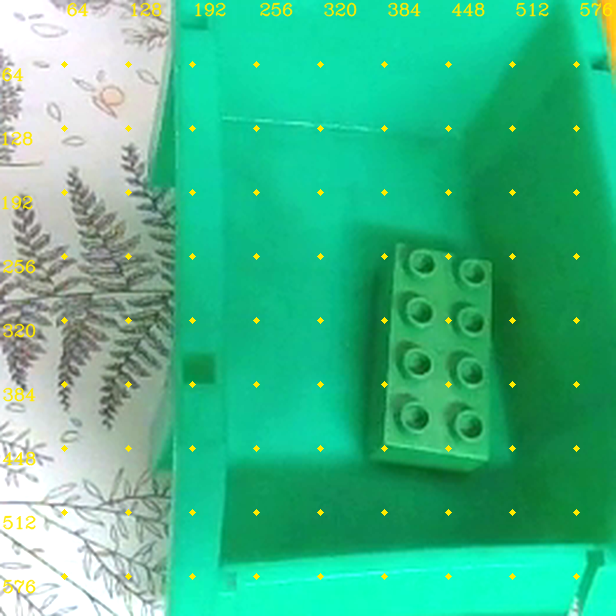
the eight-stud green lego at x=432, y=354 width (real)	3.3 cm.
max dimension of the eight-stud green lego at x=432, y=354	6.6 cm.
